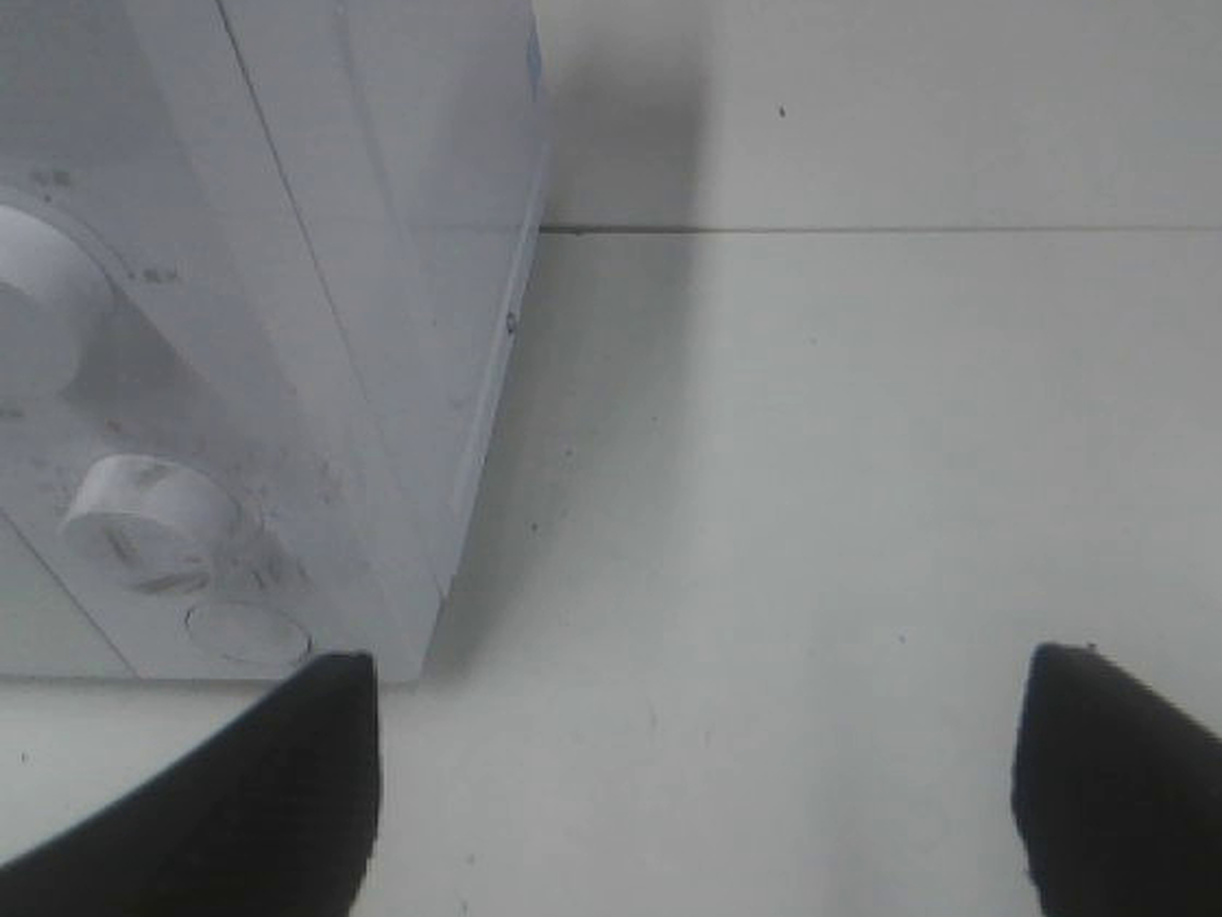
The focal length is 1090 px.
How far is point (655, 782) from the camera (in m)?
0.34
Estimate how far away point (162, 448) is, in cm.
26.6
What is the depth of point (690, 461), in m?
0.43
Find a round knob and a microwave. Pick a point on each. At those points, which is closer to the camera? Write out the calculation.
Round knob: at (55, 291), depth ≈ 21.4 cm
Microwave: at (273, 169), depth ≈ 23.8 cm
Compare the depths: 21.4 < 23.8
Closer: round knob
